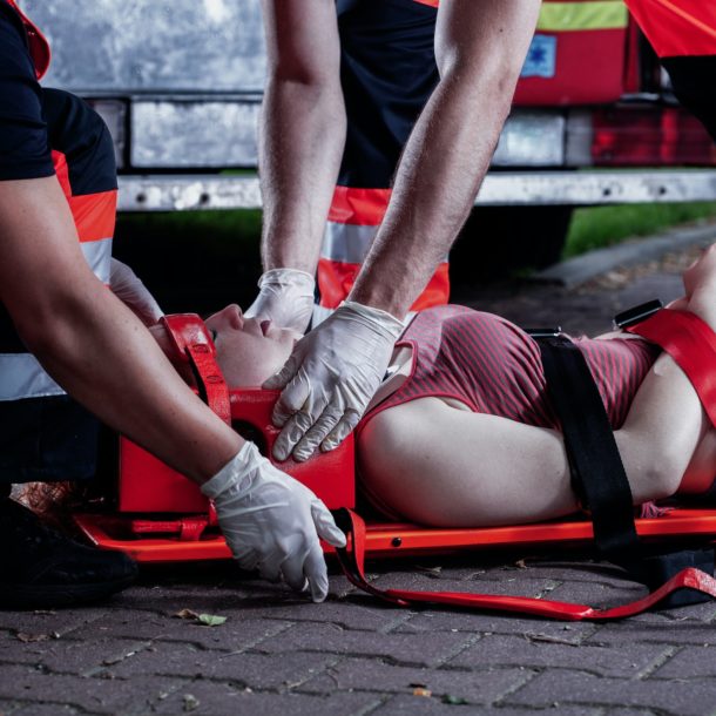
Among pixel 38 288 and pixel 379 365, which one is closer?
pixel 38 288

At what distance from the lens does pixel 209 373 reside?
519 cm

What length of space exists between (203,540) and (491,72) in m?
1.15

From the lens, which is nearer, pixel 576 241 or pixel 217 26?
pixel 217 26

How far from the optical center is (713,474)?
5.65 m

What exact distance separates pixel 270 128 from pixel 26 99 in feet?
8.83

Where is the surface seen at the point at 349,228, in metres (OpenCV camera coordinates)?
(-0.02, -0.37, 8.15)

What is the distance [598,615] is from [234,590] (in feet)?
2.51

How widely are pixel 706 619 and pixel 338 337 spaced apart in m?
0.93

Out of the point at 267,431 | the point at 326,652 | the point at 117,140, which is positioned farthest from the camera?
the point at 117,140

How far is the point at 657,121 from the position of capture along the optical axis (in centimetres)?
1124

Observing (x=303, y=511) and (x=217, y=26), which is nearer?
(x=303, y=511)

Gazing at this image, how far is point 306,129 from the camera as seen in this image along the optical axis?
736cm

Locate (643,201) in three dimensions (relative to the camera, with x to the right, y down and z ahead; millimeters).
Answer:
(1087, -596, 10984)

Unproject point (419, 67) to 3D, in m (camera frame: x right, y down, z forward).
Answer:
(0.17, -0.81, 8.08)

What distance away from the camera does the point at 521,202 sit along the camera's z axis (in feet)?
33.8

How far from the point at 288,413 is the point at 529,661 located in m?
1.04

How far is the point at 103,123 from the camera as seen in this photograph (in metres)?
5.80

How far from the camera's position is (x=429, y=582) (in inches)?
210

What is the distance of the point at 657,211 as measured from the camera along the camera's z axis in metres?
19.9

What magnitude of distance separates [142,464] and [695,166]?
683cm

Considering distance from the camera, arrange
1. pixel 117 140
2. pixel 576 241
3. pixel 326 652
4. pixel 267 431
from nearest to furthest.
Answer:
pixel 326 652
pixel 267 431
pixel 117 140
pixel 576 241

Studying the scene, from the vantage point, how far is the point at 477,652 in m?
4.50
